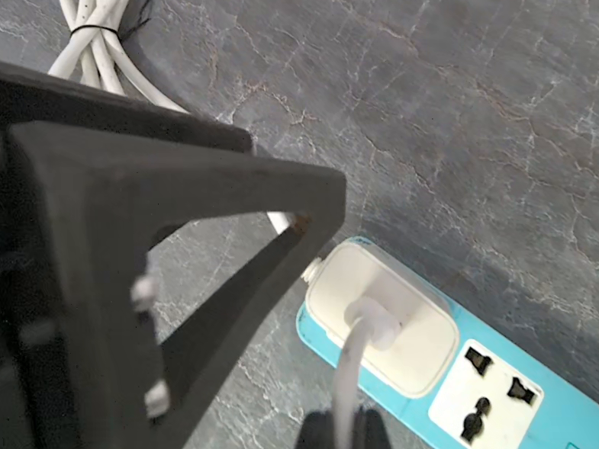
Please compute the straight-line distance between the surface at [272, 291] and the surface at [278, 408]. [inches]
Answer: About 5.3 in, straight-line.
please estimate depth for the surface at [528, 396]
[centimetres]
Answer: Roughly 18.5 cm from the viewpoint.
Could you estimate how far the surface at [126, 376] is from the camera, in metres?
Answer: Close to 0.086 m.
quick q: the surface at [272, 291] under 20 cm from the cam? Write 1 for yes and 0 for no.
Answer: 1
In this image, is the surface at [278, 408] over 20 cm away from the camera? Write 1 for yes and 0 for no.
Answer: 1
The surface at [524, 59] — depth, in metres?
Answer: Roughly 0.249 m.
